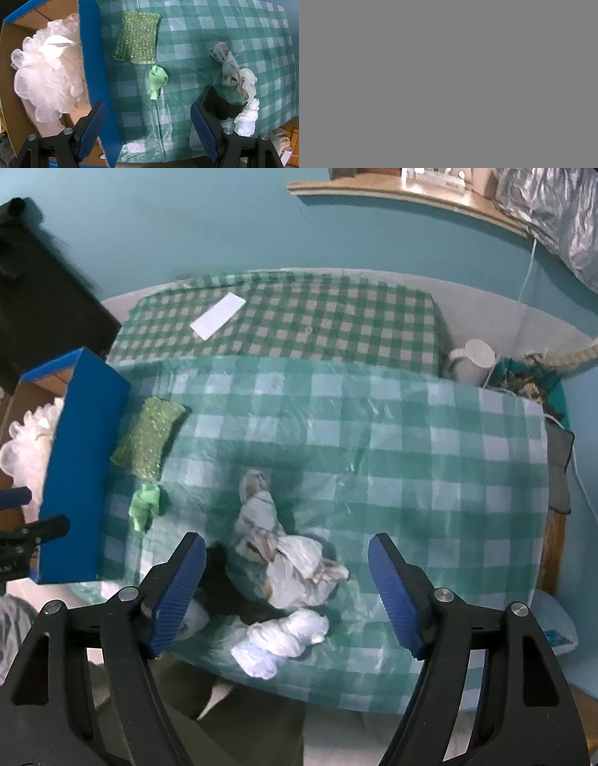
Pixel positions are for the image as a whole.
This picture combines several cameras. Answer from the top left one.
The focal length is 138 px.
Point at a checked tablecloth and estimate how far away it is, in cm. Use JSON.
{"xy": [227, 21], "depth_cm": 27.4}
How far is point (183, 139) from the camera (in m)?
0.244
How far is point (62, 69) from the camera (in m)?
0.153
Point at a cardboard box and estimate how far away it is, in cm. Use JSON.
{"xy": [95, 59], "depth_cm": 19.7}
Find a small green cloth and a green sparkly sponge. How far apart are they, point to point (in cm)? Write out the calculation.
Small green cloth: at (157, 79), depth ≈ 23.2 cm
Green sparkly sponge: at (137, 38), depth ≈ 25.6 cm
Offset in the image plane ≈ 8.4 cm
Depth offset = 25.6 - 23.2 = 2.4 cm
Straight-line distance = √(offset in the image plane² + depth offset²) = √(8.4² + 2.4²) = 8.7 cm
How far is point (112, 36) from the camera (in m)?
0.270
